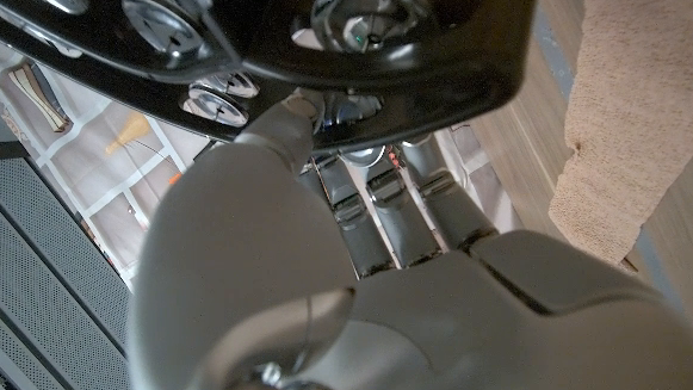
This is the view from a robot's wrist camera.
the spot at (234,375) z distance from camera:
4.4 centimetres
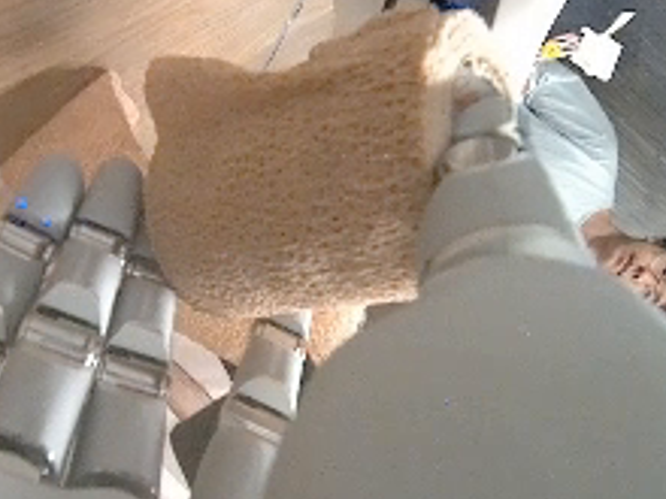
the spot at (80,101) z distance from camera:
36.3 centimetres
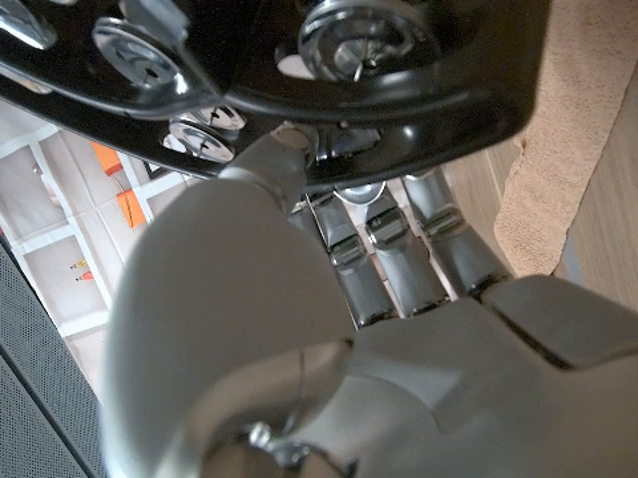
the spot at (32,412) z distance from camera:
116.3 centimetres
